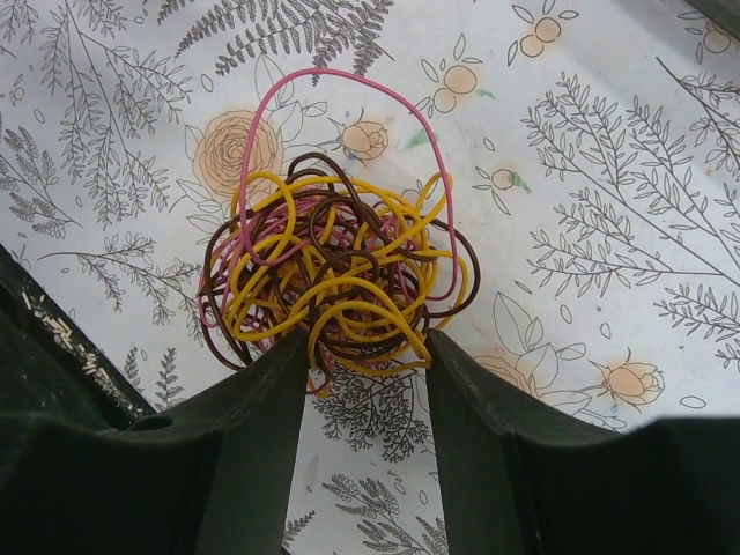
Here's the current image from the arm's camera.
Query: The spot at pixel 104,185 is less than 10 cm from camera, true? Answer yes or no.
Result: No
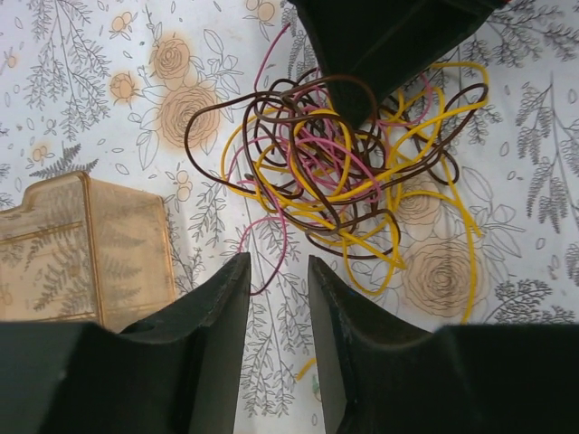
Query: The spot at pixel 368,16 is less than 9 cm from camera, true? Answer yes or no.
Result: No
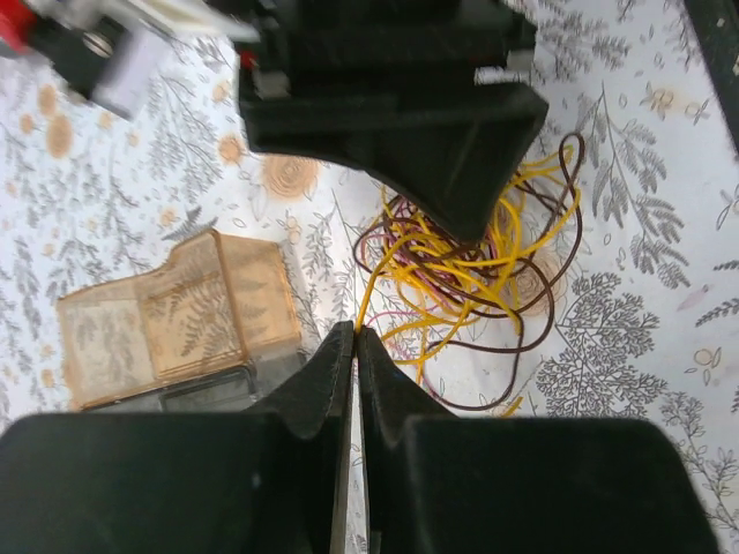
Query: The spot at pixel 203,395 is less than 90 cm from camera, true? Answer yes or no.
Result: Yes
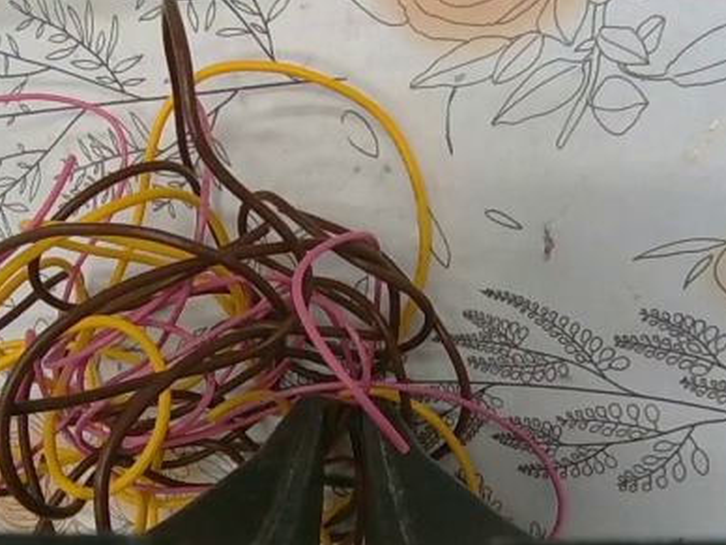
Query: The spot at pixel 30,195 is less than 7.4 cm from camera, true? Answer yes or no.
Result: No
